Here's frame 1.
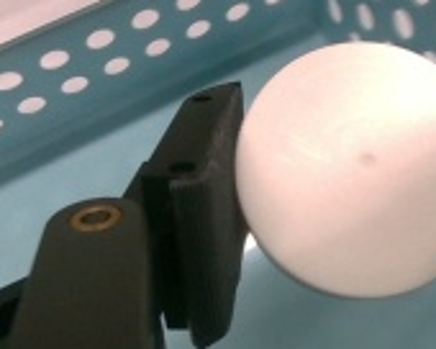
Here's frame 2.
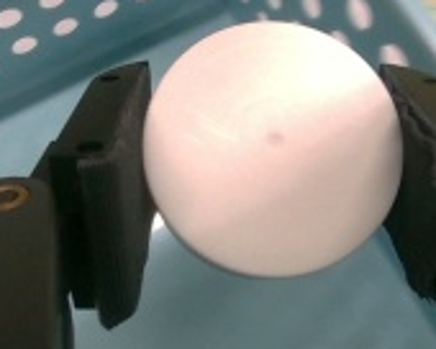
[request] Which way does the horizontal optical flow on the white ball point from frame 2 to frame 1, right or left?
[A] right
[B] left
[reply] A
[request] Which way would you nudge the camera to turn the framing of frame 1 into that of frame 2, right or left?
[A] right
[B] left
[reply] A
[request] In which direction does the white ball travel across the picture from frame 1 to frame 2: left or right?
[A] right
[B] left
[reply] B
